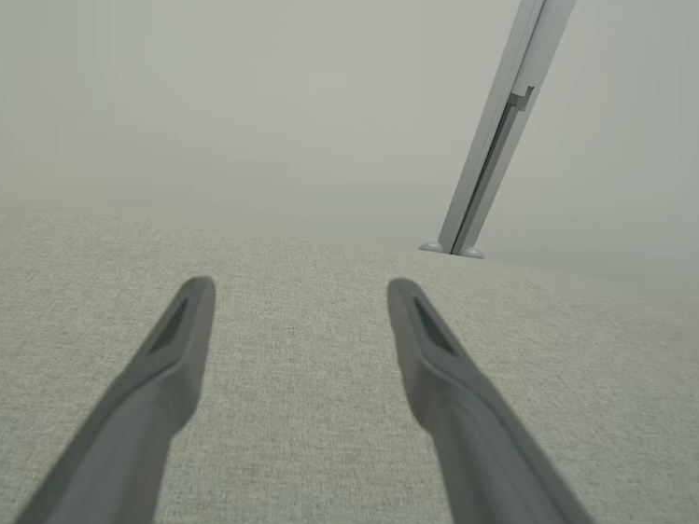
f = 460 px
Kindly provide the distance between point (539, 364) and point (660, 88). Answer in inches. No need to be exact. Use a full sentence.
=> The vector from point (539, 364) to point (660, 88) has a length of 22 in.
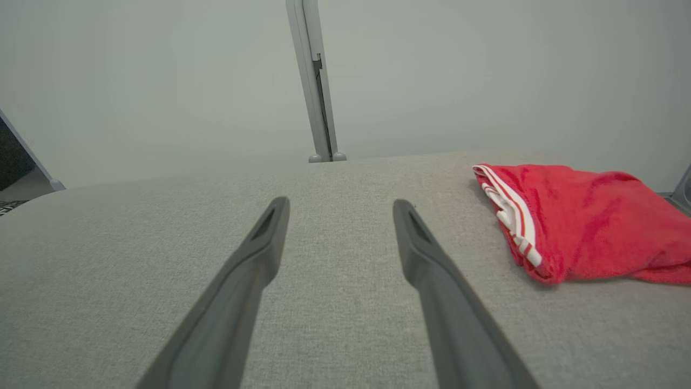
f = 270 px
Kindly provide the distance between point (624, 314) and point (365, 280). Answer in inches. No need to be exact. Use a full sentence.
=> The vector from point (624, 314) to point (365, 280) has a length of 8 in.
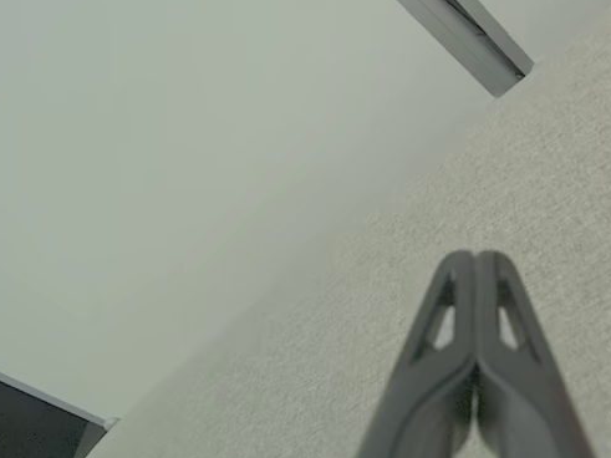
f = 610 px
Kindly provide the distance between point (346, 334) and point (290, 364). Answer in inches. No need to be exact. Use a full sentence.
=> The vector from point (346, 334) to point (290, 364) has a length of 2 in.
